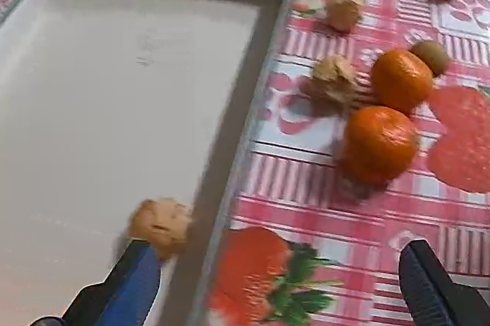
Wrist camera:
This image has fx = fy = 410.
Of the two sideways gaps around the small orange fruit near x=380, y=144, is the gap to the left border the larger one?
=> yes
If the small orange fruit near x=380, y=144 slid sideways at a constant speed, which way, right or left, would get it out of the photo later?
=> left
